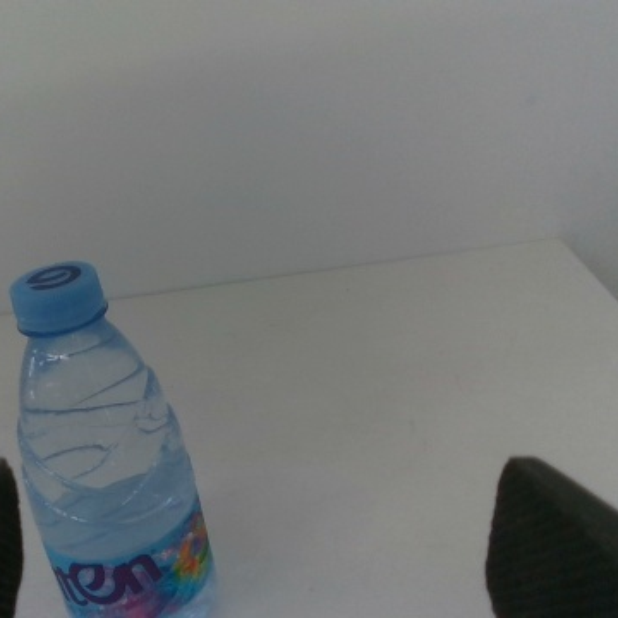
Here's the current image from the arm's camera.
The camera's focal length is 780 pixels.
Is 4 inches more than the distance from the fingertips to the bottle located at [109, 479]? no
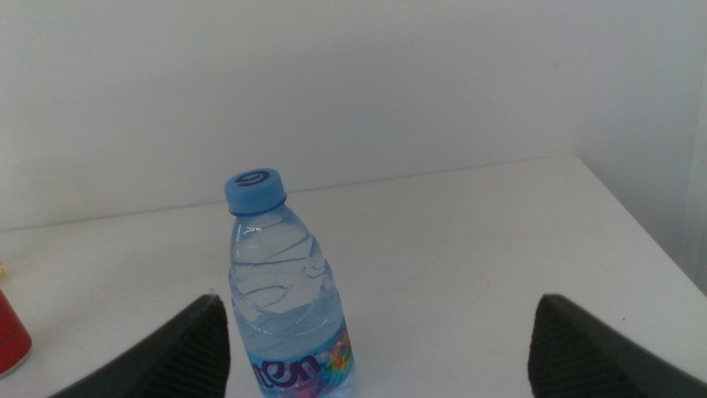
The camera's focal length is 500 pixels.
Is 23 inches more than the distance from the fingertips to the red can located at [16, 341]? yes
